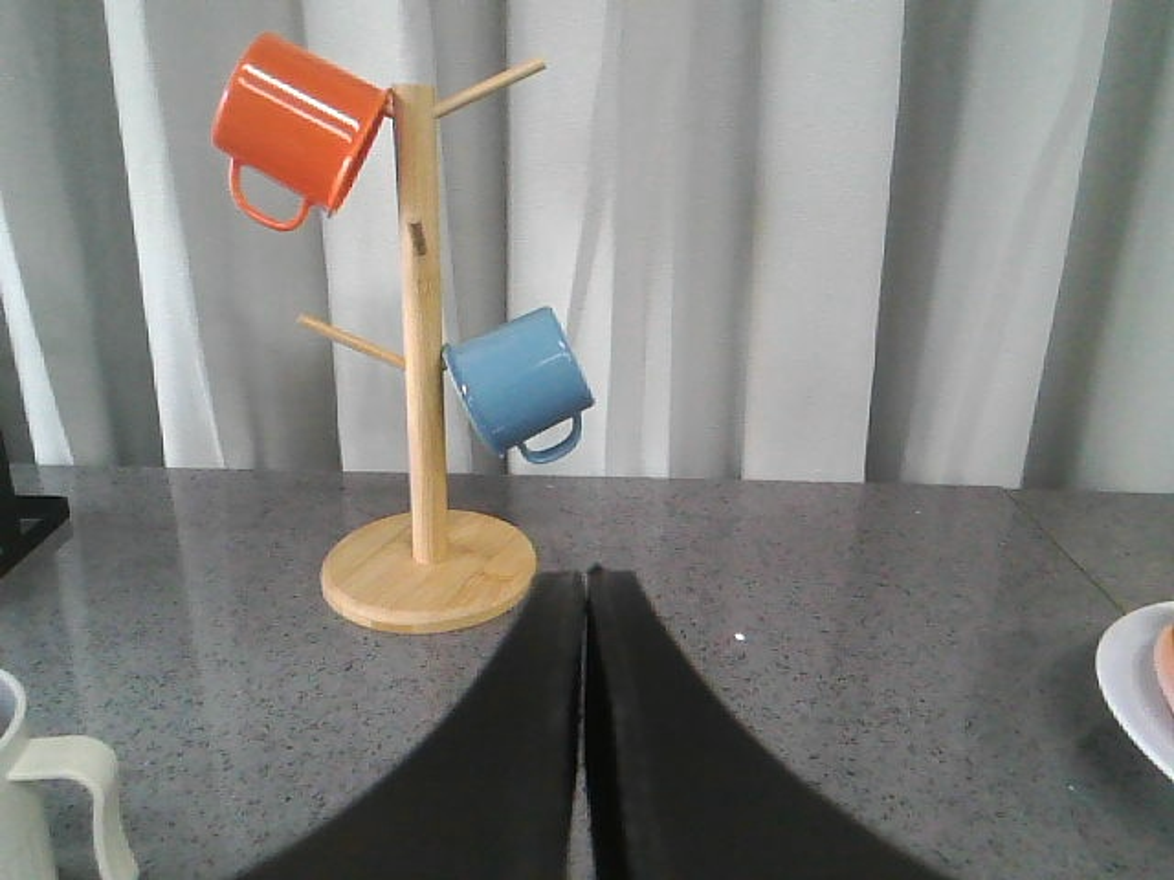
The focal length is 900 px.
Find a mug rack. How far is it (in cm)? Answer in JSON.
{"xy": [426, 569], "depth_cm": 55.3}
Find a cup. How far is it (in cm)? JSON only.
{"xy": [299, 120], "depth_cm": 43.4}
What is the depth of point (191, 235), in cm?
63.0
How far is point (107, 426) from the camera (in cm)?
72.3
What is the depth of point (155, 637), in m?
0.500
